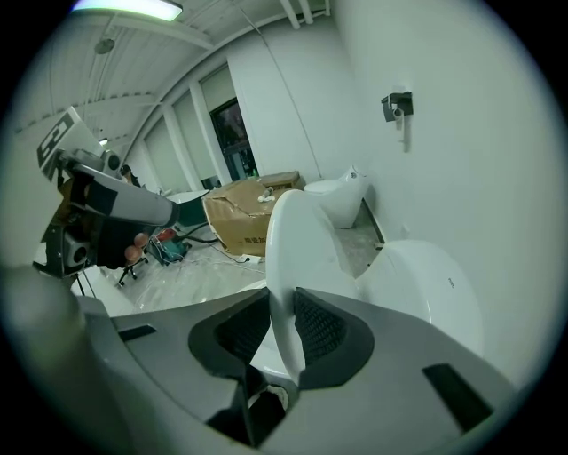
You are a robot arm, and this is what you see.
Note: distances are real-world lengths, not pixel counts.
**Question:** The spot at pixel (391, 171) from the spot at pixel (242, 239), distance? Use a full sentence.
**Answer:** distance from the spot at pixel (391, 171) to the spot at pixel (242, 239) is roughly 1.33 m

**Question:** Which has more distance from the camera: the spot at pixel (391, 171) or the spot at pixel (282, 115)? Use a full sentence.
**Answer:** Seen from the camera, of the spot at pixel (282, 115) and the spot at pixel (391, 171) the further one is the spot at pixel (282, 115).

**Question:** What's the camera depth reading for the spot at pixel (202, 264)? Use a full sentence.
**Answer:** The camera's distance to the spot at pixel (202, 264) comes out to 1.37 m.

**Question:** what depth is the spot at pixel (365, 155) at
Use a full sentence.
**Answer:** The distance from the camera to the spot at pixel (365, 155) is 1.41 m.

